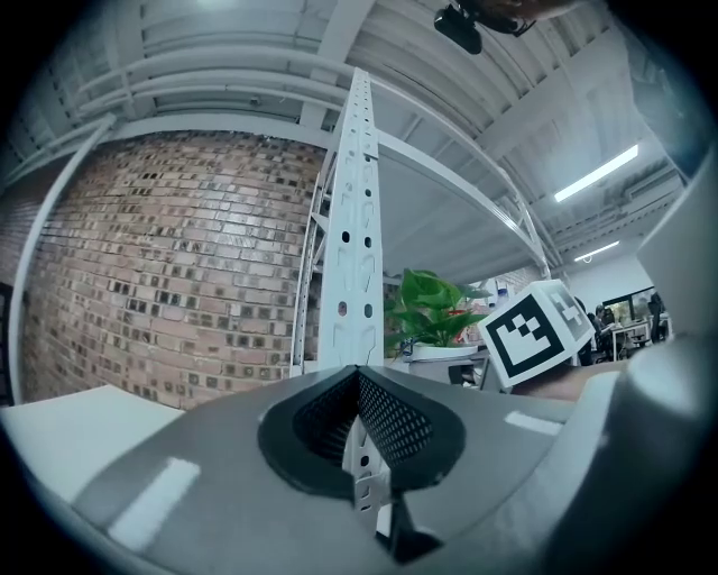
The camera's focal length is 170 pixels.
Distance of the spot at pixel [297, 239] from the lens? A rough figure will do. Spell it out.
seven hundred seventy-seven millimetres

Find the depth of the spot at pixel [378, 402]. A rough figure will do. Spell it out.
eighty-one millimetres

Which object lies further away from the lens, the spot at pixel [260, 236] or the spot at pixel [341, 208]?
the spot at pixel [260, 236]

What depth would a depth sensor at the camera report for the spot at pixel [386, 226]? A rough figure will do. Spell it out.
four hundred sixty millimetres

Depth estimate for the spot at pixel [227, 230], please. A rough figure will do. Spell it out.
six hundred forty-seven millimetres

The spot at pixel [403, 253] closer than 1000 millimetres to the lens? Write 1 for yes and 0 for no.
1

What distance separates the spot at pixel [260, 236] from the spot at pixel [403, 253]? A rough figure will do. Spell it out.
six hundred forty-one millimetres

